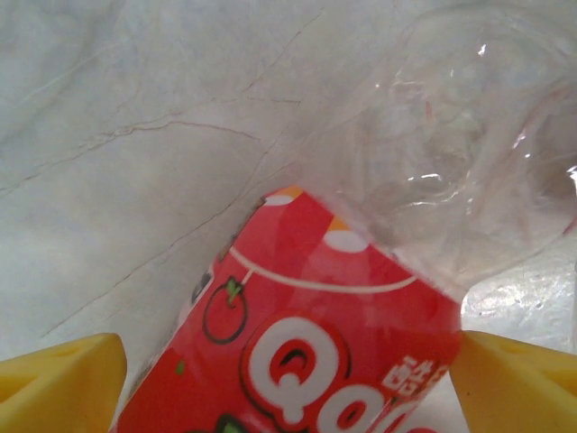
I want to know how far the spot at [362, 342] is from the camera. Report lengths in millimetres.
about 63 mm
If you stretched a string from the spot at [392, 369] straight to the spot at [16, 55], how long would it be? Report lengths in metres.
about 0.138 m
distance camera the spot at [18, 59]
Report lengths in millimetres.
about 110 mm
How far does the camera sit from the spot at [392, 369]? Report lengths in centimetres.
about 6.5 cm
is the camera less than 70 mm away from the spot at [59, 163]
no
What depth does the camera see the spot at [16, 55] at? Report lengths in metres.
about 0.110 m
